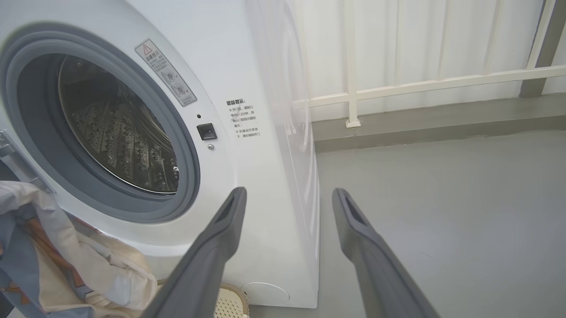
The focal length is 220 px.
What's the camera's distance to pixel (355, 78)?
a: 0.570 m
b: 0.312 m
c: 1.043 m
d: 1.908 m

c

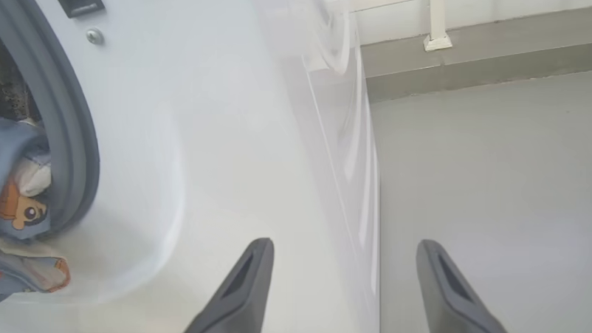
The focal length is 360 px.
What's the camera's distance to pixel (184, 18)?
a: 0.185 m
b: 0.397 m

a

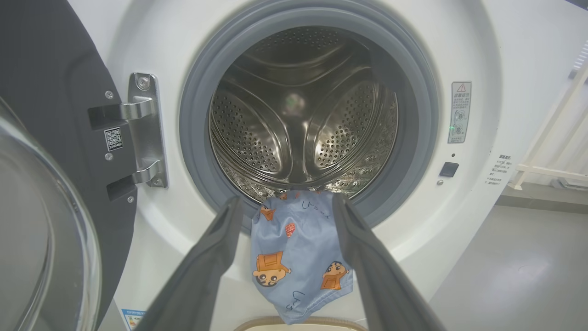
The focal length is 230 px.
What's the camera's distance to pixel (158, 191)?
a: 1.189 m
b: 2.350 m
c: 0.602 m
d: 0.304 m

d

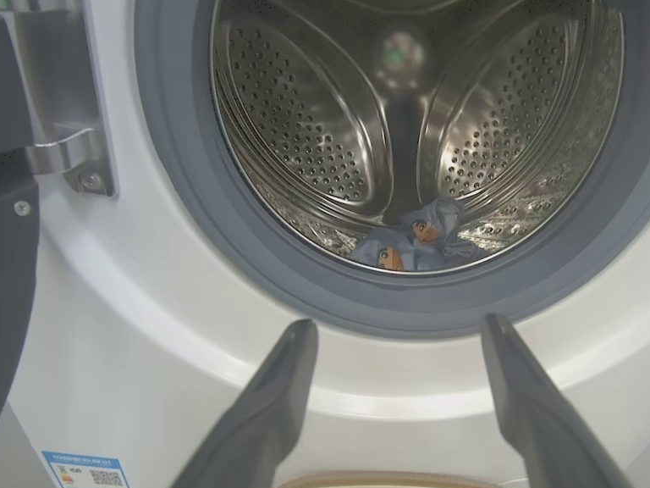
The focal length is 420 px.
What's the camera's distance to pixel (190, 327)?
a: 0.151 m
b: 0.329 m
c: 0.486 m
d: 0.223 m

b

